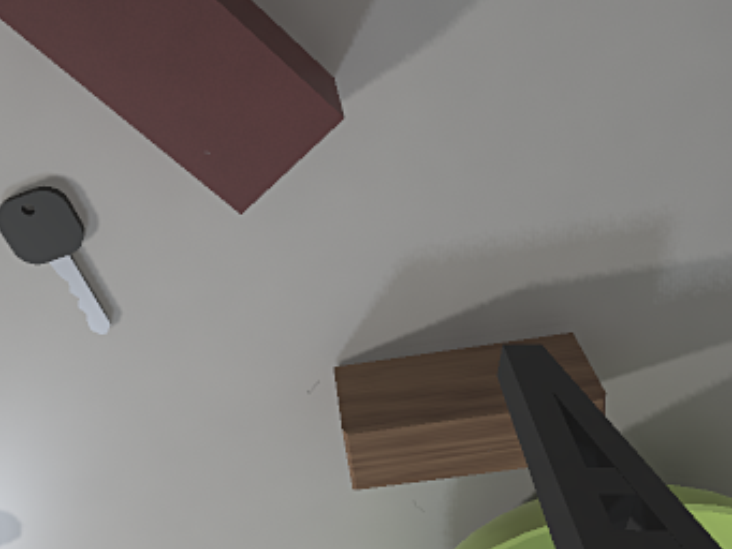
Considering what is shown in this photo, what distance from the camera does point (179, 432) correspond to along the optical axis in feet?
0.98

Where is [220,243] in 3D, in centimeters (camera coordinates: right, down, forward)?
(-4.6, -1.0, 25.8)

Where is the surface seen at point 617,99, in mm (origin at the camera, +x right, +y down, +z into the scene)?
(71, -50, 248)

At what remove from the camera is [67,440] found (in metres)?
0.30

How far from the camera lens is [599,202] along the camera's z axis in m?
0.27

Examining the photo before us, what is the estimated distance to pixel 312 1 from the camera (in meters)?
0.22

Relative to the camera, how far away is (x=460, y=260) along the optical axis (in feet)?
0.90

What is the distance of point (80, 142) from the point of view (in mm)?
233

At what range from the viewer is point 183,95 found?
200mm

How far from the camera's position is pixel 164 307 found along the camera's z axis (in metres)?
0.27
